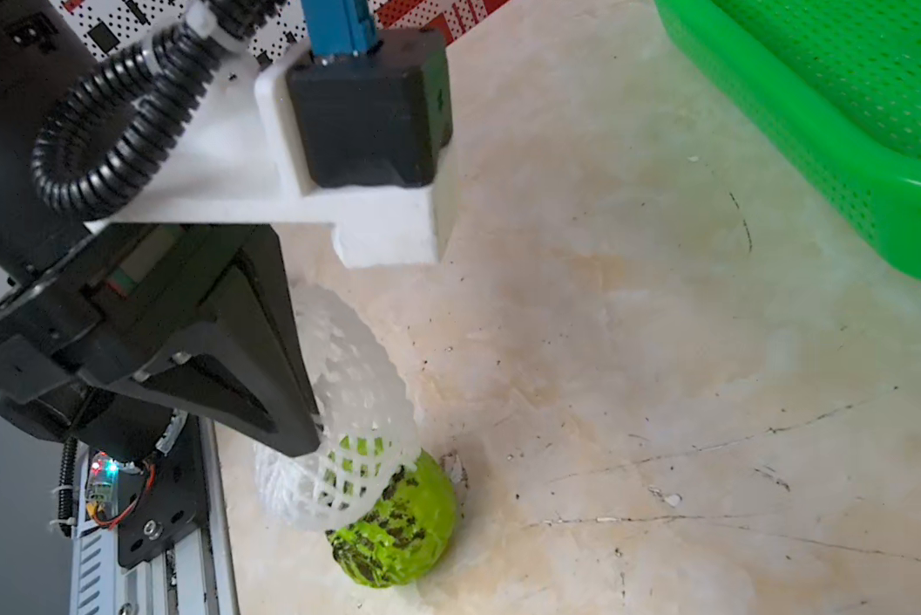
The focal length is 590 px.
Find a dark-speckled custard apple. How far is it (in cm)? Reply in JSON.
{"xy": [396, 523], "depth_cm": 27.9}
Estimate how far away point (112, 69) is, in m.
0.138
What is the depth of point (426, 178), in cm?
13.2
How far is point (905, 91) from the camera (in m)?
0.342
